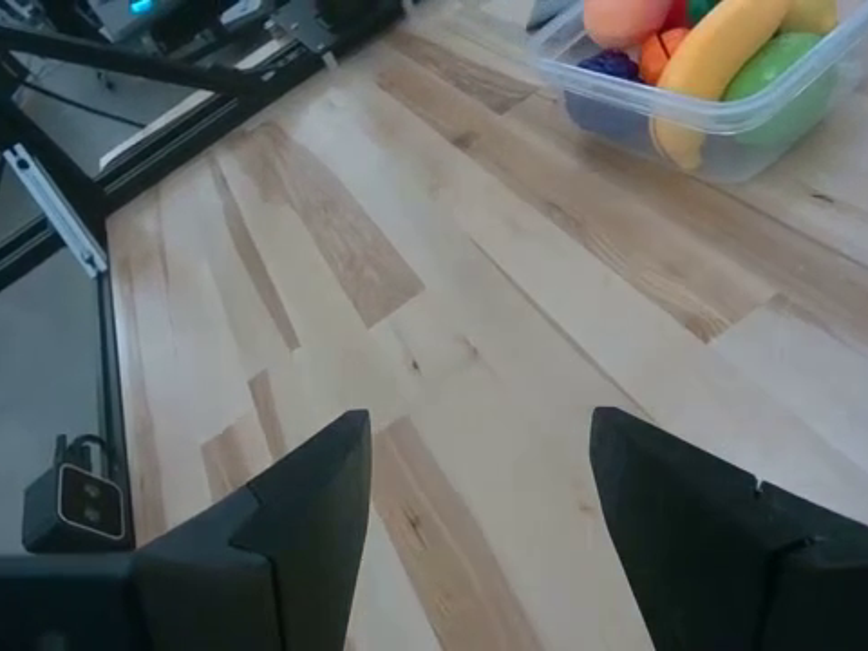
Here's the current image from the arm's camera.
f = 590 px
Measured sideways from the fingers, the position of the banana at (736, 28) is 149 millimeters to the right.
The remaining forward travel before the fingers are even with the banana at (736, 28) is 241 millimeters.
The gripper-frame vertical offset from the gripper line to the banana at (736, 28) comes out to 96 millimeters up.
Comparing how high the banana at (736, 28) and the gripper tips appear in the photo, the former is higher.
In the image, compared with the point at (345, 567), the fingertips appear higher.
